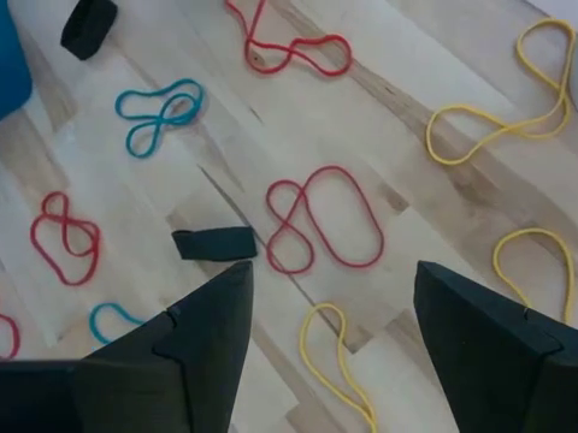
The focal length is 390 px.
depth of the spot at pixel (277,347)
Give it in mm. 248 mm
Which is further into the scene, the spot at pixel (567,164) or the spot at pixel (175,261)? The spot at pixel (175,261)
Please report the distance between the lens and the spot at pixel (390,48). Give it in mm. 260 mm
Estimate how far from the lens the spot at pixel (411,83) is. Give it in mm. 252 mm
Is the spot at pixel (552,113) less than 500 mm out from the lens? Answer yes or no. Yes
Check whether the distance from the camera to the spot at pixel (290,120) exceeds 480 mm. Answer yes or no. No
